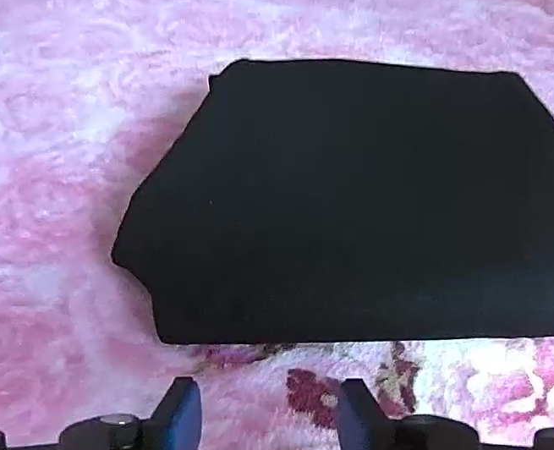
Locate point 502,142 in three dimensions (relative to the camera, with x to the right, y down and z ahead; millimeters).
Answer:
(138, -51, 367)

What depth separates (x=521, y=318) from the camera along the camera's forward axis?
30.8cm

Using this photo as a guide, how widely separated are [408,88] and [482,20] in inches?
12.42

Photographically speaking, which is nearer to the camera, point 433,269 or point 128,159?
point 433,269

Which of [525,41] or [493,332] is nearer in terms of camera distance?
[493,332]

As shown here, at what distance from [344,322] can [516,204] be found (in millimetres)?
120

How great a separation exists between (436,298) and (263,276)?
0.088m

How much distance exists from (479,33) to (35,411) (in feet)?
1.850

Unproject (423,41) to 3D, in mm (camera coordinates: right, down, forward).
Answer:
(149, -186, 612)

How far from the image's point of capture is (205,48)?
60.2 centimetres

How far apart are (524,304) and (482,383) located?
48 millimetres

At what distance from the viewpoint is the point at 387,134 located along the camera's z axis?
0.371m

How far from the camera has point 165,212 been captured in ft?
1.129

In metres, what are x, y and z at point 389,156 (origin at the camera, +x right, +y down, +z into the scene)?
(0.065, -0.040, 0.362)

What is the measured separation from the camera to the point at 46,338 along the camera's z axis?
31.9cm

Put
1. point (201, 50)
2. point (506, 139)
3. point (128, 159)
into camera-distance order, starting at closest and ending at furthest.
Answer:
point (506, 139)
point (128, 159)
point (201, 50)

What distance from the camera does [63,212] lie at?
1.332 ft

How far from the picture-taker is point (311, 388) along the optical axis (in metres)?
0.294

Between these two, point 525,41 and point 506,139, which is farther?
point 525,41

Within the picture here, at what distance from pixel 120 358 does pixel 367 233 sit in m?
0.144

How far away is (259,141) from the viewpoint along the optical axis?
0.368m

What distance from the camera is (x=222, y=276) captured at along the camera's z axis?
12.51 inches

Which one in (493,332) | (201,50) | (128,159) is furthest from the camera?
(201,50)
